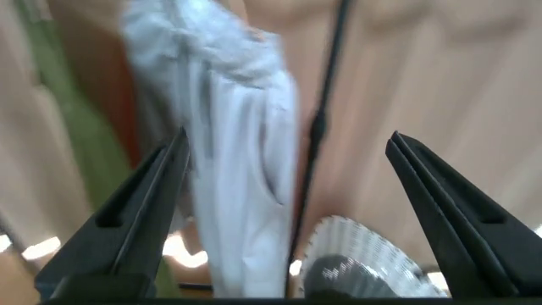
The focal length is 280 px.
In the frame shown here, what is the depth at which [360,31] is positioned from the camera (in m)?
0.54

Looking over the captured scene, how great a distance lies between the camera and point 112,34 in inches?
20.58

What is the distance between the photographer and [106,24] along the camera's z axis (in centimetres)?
50.3

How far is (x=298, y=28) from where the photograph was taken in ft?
1.70

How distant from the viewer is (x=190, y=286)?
1004mm
